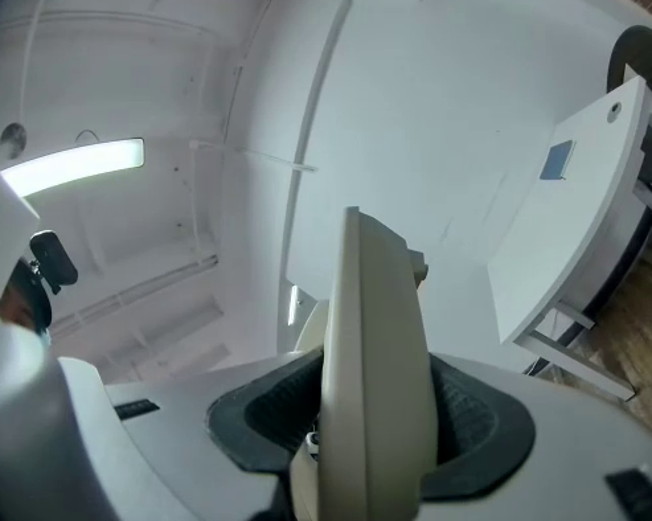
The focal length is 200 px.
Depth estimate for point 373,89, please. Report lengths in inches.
36.1 inches
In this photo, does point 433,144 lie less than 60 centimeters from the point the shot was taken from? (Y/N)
N
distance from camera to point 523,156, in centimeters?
58.7 centimeters
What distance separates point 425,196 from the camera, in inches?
38.3 inches
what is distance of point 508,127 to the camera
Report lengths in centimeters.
58.2 centimeters
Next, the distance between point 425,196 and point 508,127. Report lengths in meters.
0.561 meters
